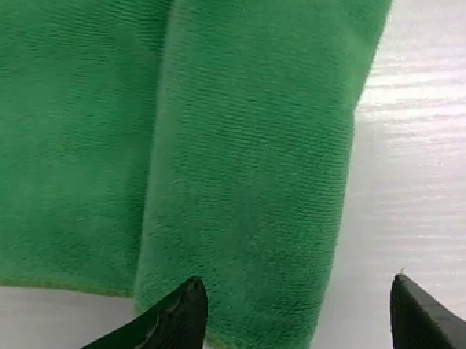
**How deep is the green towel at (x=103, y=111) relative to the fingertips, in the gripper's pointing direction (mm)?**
~54 millimetres

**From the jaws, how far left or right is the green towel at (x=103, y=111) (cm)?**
6.1 centimetres to the left

